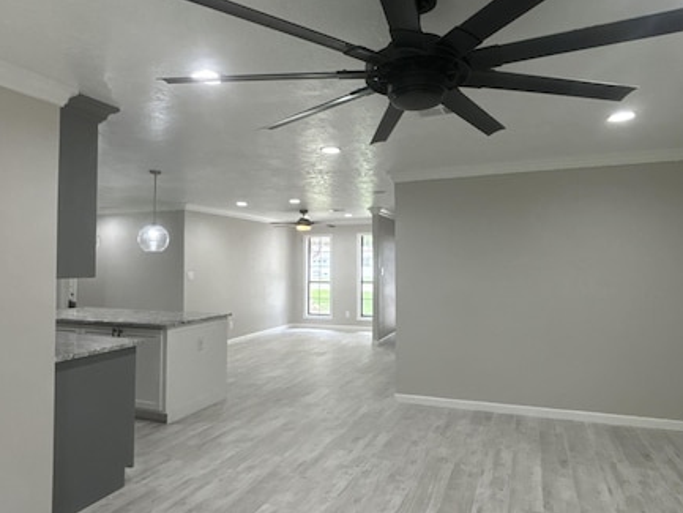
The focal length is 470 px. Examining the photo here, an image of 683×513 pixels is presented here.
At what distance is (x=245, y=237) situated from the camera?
8.94m

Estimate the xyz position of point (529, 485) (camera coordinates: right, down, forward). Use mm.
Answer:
(1199, 1453, 3013)

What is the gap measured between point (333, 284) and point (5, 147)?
8026 mm

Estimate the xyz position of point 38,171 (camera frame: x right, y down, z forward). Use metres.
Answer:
(-1.54, -0.44, 2.45)

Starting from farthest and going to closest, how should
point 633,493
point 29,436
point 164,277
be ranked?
point 164,277
point 633,493
point 29,436

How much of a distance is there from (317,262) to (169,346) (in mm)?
6337

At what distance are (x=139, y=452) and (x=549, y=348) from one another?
139 inches

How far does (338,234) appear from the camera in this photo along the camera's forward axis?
9965 millimetres

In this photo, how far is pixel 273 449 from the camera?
12.0 ft

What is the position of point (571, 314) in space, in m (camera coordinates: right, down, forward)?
(2.08, 0.52, 4.23)

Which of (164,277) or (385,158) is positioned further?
(164,277)

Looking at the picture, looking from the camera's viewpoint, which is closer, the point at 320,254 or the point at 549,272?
the point at 549,272

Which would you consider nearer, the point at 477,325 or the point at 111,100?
the point at 111,100

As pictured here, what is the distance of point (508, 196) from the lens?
443 centimetres

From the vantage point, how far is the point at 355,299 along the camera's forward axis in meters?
9.87

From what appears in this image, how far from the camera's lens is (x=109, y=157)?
13.8 feet

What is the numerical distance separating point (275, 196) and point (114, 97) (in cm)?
373

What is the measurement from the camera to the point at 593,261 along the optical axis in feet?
13.7

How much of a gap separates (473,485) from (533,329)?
1.79 metres

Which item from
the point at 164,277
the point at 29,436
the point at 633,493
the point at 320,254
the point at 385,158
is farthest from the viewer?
the point at 320,254

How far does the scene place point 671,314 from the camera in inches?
155

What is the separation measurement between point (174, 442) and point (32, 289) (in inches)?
75.1

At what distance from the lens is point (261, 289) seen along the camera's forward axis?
30.7ft
